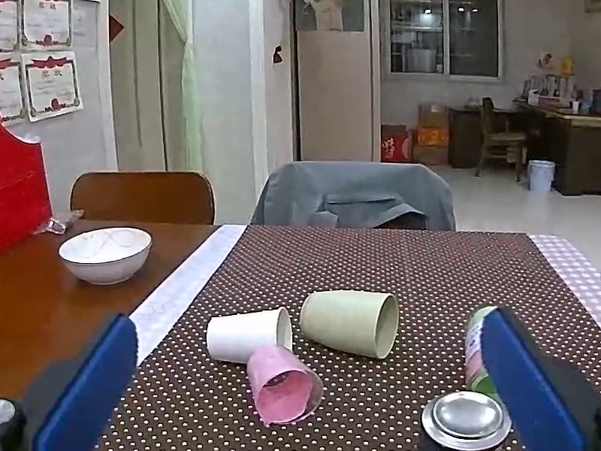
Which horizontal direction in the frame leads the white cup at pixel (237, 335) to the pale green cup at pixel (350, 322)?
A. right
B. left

A. right

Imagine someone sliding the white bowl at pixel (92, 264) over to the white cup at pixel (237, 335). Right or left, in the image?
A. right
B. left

A. right

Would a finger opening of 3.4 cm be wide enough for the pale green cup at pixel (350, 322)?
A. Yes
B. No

B. No

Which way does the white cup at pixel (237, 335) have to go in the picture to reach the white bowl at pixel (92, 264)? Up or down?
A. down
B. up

B. up

